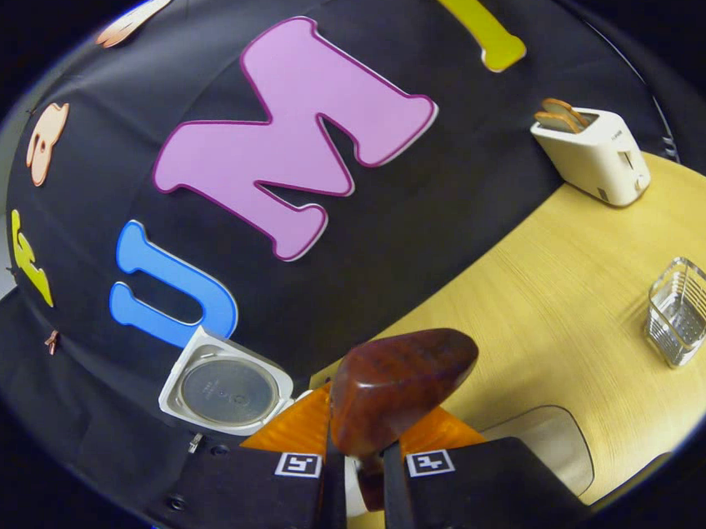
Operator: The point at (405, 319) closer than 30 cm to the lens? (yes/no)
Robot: No.
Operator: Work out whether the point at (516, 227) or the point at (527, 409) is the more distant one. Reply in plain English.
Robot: I'd go with the point at (516, 227).
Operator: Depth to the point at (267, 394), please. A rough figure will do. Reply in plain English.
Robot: That's 46 cm.
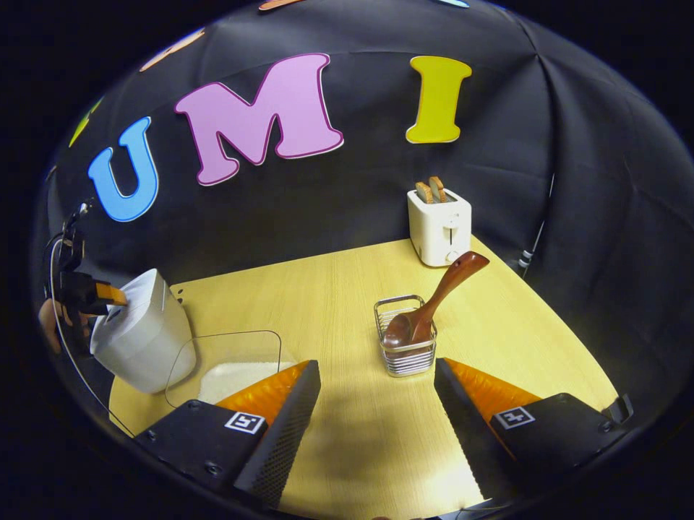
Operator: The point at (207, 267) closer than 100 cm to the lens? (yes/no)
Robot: Yes.
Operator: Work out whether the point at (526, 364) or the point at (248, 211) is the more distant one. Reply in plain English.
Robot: I'd go with the point at (248, 211).
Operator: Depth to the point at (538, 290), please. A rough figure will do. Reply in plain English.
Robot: That's 58 cm.
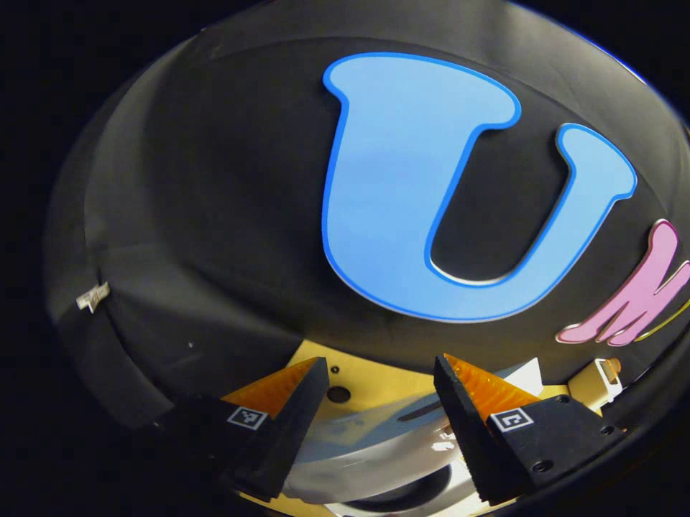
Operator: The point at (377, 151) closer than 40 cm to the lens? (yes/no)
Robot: Yes.
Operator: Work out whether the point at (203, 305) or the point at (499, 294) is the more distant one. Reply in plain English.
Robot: I'd go with the point at (203, 305).
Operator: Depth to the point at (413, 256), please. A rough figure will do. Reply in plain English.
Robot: That's 23 cm.
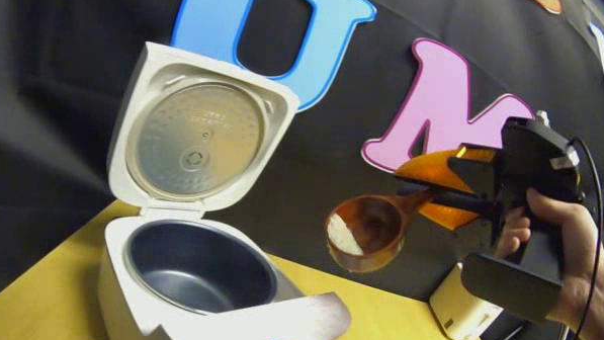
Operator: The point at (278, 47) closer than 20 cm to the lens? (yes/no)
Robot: No.
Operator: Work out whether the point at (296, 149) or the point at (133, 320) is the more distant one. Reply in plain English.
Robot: I'd go with the point at (296, 149).
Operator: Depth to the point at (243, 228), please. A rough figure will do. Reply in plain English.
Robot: That's 71 cm.
